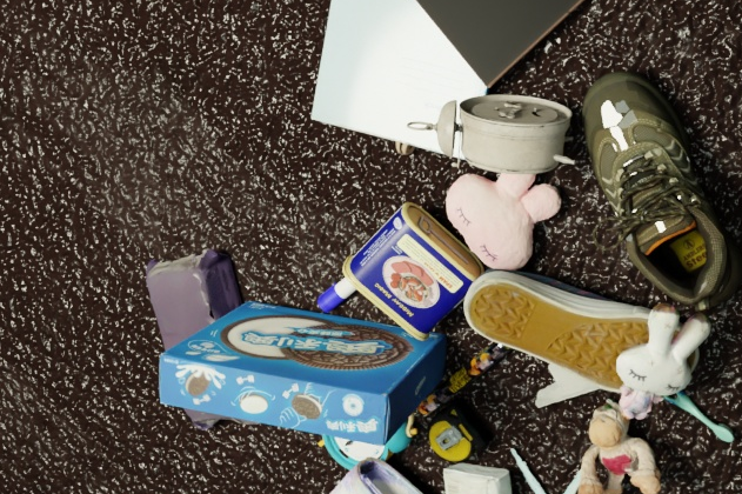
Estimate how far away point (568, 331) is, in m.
1.019
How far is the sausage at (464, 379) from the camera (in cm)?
115.0
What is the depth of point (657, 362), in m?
0.993
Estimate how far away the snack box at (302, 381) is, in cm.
110.1
